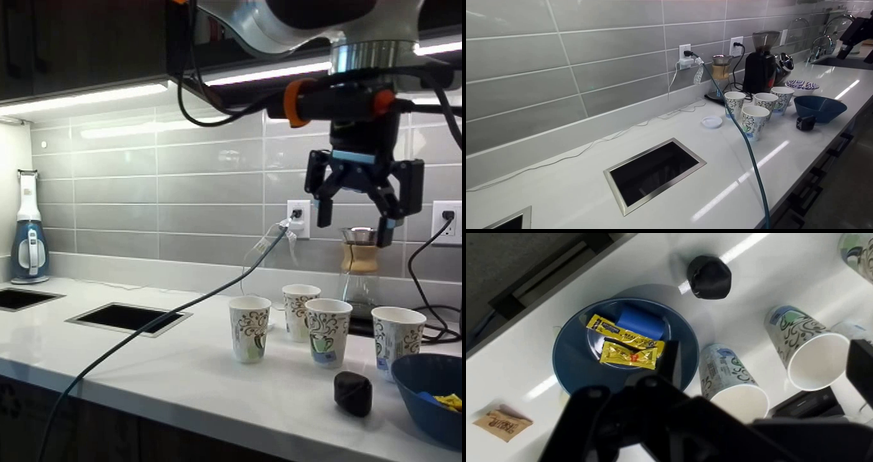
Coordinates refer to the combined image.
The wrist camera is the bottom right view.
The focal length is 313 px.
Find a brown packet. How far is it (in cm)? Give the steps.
Pixel: (503, 425)
Edges: (495, 435), (510, 408)
Span in pixels = sqrt((510 - 495)**2 + (435 - 408)**2) = 31 px
Real span ~ 4.6 cm
Depth = focal length * real span / span in pixels = 313 * 4.6 / 31 = 46.4 cm
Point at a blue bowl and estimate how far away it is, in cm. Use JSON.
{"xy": [578, 372], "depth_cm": 41.3}
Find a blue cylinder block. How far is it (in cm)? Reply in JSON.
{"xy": [641, 322], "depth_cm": 40.6}
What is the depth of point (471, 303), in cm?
123.4
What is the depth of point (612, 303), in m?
0.41
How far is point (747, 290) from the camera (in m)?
0.45
